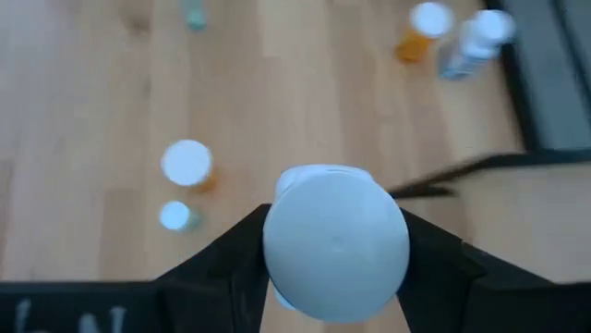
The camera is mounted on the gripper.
For reaching the white bottle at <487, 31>, does the white cap at <187, 160> go up or down in the picture? Up
Is the white cap at <187, 160> too wide for gripper fingers that max out at 10 cm? Return a boolean. False
Moving the white cap at <187, 160> toward the white bottle: is that a move to the left or to the right in this view? Right
